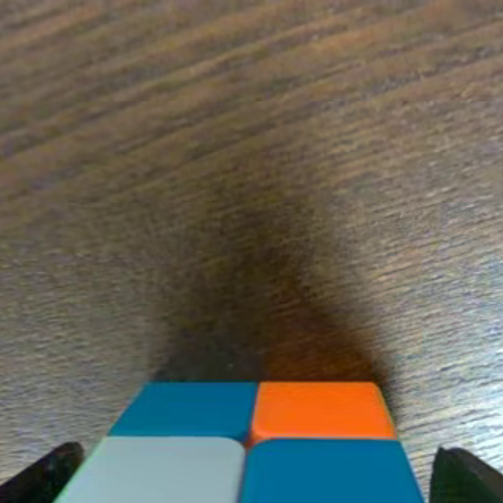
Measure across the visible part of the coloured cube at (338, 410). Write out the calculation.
Actual size: about 2.4 cm
Edge pixels: (254, 412), (386, 409)
Size in the image = sqrt((386 - 254)^2 + (412 - 409)^2) = 132 px
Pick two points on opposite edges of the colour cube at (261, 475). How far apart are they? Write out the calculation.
Actual size: about 4.8 cm
Edge pixels: (75, 475), (412, 475)
Size in the image = 412 - 75 = 337 px
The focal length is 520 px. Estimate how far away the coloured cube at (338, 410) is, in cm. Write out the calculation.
Distance from the camera = focal length * actual size / size in the image = 520 * 2.4 / 132 = 9.5 cm
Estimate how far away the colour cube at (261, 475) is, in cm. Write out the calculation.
Distance from the camera = focal length * actual size / size in the image = 520 * 4.8 / 337 = 7.4 cm
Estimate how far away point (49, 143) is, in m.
0.10
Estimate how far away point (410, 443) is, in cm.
11.1
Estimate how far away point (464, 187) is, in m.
0.10
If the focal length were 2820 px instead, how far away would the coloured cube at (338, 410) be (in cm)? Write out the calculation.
Distance from the camera = focal length * actual size / size in the image = 2820 * 2.4 / 132 = 51.3 cm
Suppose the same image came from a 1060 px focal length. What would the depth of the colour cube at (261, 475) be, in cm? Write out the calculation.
Distance from the camera = focal length * actual size / size in the image = 1060 * 4.8 / 337 = 15.1 cm
